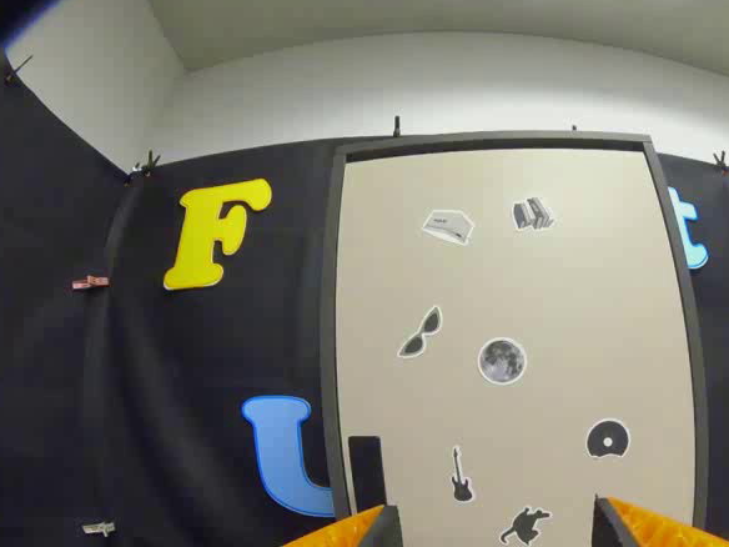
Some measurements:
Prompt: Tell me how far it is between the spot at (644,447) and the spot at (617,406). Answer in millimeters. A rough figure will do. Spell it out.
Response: Fifty-two millimetres.

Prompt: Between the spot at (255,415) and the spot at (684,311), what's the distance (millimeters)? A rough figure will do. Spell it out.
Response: Seven hundred sixty-four millimetres.

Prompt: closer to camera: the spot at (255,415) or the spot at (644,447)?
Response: The spot at (644,447).

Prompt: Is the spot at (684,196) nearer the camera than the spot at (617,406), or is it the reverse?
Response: The spot at (617,406).

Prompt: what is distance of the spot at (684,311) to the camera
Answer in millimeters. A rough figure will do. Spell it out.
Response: Two hundred ninety-three millimetres.

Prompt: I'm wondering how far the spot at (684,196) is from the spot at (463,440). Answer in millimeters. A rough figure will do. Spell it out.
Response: One thousand nine millimetres.

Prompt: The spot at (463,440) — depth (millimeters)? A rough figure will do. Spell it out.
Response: Three hundred eight millimetres.

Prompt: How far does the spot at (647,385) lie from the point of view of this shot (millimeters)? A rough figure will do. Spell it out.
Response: Two hundred seventy-nine millimetres.

